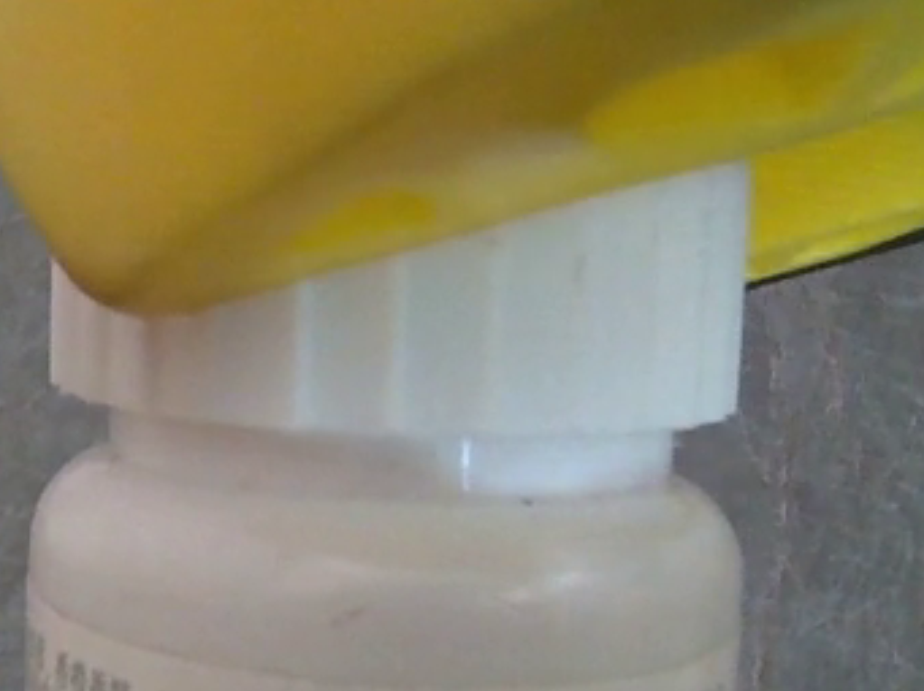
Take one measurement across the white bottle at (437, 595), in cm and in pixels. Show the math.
Actual size ~ 4.2 cm
Edge pixels: (32, 587), (739, 602)
Size in pixels = sqrt((739 - 32)**2 + (602 - 587)**2) = 707 px
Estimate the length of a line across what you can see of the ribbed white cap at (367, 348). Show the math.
Actual size ~ 4.0 cm
Edge pixels: (75, 394), (744, 291)
Size in pixels = sqrt((744 - 75)**2 + (394 - 291)**2) = 677 px
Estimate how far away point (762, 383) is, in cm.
40.7
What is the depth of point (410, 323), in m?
0.054
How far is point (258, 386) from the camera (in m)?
0.056
